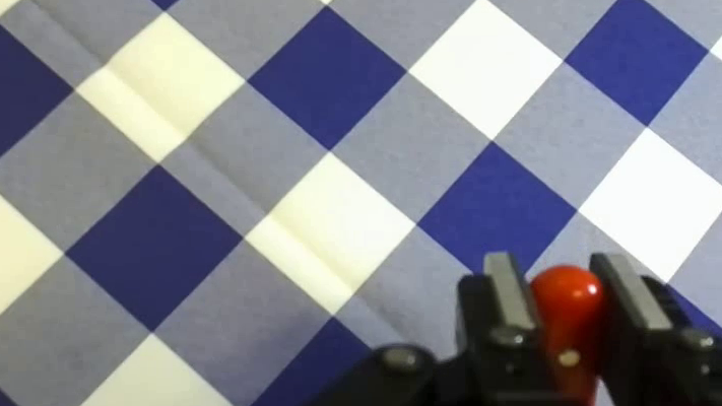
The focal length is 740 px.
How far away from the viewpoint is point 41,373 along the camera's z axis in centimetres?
25.4

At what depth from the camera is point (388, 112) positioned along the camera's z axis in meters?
0.28

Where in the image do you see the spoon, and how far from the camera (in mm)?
(569, 298), 149 mm

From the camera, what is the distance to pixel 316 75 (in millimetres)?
287

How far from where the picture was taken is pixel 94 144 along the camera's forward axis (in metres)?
0.28

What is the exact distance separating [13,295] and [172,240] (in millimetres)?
55

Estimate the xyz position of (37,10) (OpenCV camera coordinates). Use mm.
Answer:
(-122, -72, 293)

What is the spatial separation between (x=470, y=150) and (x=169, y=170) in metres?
0.11

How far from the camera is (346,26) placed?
293mm

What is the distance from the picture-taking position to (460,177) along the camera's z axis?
0.28 metres

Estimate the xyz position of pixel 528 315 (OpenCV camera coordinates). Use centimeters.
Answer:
(3.1, 2.1, 13.6)

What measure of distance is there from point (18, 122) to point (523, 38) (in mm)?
191

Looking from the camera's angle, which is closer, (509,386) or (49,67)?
(509,386)

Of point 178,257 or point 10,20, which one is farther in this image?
point 10,20

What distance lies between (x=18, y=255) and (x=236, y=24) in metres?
0.11

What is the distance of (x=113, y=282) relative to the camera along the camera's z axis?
26.3cm

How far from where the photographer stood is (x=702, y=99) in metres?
0.28

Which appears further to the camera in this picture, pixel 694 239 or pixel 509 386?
pixel 694 239
